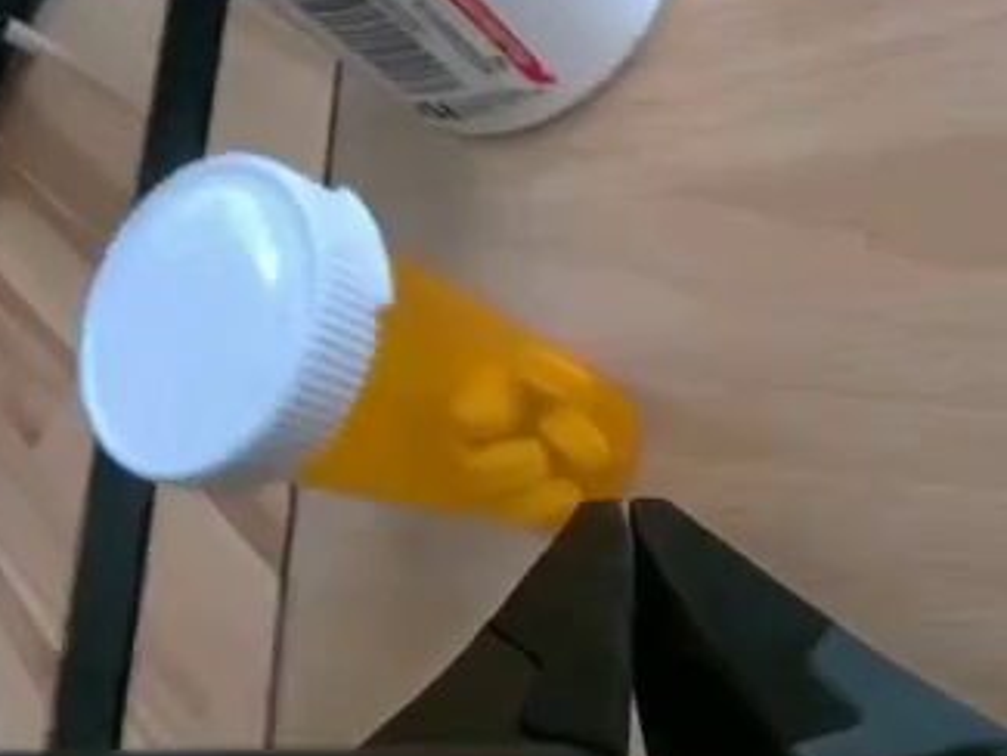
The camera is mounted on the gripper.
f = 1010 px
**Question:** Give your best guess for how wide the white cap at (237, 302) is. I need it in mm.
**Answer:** 24 mm or so.

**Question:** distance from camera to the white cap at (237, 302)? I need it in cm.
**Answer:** About 8 cm from the camera.

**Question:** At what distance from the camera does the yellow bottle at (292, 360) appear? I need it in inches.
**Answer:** I'd say 3 in.

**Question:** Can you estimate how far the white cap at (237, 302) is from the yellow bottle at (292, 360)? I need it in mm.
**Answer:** That's roughly 7 mm.

